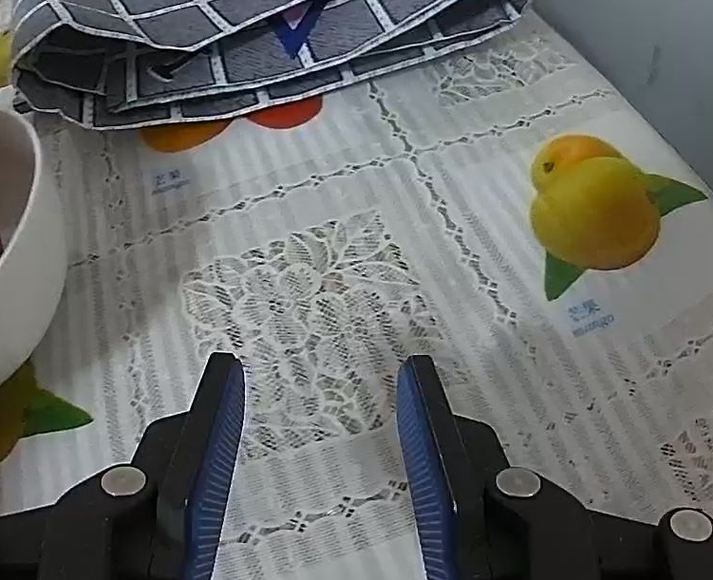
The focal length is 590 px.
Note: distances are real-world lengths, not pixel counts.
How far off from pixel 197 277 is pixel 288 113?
0.088 metres

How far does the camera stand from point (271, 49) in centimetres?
24.8

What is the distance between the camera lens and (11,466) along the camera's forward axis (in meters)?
0.168

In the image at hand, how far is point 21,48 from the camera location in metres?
0.193

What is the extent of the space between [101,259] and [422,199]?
0.127m

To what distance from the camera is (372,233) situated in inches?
8.33

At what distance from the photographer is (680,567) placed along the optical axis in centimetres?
6.2

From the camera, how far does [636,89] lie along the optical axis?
0.397m

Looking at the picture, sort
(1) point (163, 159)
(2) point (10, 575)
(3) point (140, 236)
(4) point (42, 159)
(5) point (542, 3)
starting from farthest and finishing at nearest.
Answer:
(5) point (542, 3) → (1) point (163, 159) → (3) point (140, 236) → (4) point (42, 159) → (2) point (10, 575)

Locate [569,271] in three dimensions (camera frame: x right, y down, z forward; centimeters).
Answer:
(7.4, -0.5, 19.6)

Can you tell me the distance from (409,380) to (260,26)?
20.8cm

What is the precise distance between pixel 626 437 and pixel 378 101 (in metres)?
0.171

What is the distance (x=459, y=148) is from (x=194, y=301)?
0.395ft

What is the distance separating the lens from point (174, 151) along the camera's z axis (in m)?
0.240

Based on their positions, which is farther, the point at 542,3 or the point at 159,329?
the point at 542,3

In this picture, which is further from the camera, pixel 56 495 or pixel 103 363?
pixel 103 363

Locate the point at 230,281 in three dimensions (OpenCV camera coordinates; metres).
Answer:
(-0.044, -0.003, 0.204)

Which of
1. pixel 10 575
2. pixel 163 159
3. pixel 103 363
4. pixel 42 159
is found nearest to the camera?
pixel 10 575

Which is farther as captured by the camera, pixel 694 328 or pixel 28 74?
pixel 28 74

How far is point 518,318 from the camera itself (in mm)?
188

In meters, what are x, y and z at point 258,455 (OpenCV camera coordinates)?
(-0.029, 0.050, 0.170)

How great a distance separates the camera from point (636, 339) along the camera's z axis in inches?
7.07

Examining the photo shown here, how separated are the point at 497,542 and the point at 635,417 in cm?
11.2
